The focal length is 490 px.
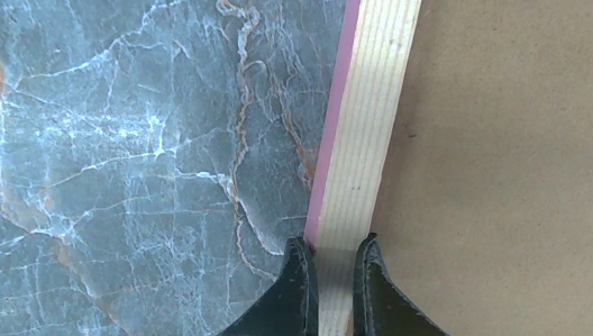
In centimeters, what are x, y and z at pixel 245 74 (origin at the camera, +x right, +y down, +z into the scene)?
(-1.4, -2.6, 14.1)

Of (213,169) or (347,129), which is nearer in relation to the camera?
(347,129)

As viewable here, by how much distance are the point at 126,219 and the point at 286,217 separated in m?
0.048

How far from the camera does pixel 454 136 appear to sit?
14.7cm

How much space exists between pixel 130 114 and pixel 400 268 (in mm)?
96

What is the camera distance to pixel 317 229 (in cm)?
13.1

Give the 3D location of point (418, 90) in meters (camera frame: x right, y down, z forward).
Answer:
(0.036, -0.023, 0.142)

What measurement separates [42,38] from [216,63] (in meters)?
0.044

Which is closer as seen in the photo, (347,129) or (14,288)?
(347,129)

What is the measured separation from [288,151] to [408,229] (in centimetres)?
4.7

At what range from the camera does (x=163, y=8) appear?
0.441ft

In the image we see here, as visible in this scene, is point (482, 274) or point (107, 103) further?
point (482, 274)

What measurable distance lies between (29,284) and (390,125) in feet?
0.391

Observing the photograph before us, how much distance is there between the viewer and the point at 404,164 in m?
0.148

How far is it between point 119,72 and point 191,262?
6.1 centimetres

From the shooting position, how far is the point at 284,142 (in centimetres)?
14.8

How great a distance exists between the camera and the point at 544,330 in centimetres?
17.2

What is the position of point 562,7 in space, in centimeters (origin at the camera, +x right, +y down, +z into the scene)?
(7.7, -4.7, 13.6)

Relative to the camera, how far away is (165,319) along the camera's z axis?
162 millimetres

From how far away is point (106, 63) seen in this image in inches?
5.41

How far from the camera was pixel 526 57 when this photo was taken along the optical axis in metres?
0.140
